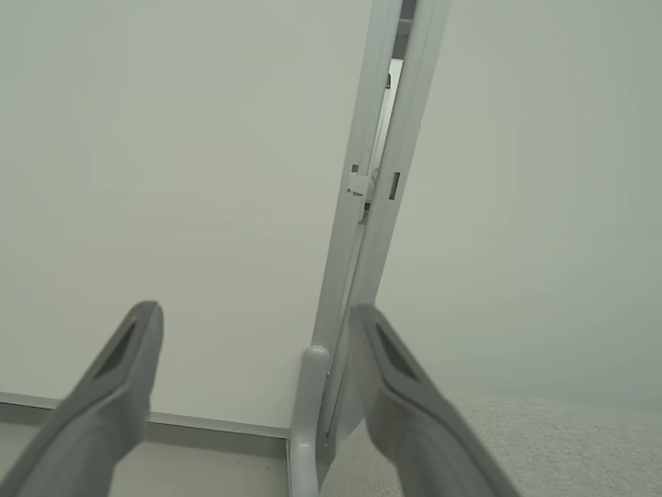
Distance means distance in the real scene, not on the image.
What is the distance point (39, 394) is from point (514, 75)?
2.625 feet

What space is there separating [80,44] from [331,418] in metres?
0.618

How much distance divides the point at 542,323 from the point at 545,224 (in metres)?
0.143

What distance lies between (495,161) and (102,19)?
1.670 ft

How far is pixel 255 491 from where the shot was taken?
678mm

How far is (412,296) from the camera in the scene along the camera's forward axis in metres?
0.678

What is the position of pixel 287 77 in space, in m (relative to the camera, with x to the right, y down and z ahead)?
(-0.054, -0.206, 0.574)

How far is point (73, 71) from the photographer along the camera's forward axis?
531mm

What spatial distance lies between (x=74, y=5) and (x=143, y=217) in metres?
0.264

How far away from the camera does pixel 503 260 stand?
67.7cm

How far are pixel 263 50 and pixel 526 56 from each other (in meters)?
0.307

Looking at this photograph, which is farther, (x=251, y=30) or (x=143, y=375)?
(x=251, y=30)

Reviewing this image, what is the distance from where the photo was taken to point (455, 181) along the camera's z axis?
2.093ft

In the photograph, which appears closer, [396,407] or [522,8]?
[396,407]

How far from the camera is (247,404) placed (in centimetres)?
70.1

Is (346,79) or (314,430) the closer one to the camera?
(346,79)

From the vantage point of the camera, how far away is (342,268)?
0.656 m

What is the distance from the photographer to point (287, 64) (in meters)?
0.570

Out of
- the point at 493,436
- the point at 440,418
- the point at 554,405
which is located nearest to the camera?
the point at 440,418

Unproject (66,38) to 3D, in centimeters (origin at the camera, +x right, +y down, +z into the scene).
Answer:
(-31.6, -25.5, 51.9)

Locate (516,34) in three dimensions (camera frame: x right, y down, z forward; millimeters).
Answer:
(208, -245, 596)

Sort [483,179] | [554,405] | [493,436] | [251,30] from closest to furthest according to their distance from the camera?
[493,436]
[554,405]
[251,30]
[483,179]

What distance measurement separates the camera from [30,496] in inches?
2.16
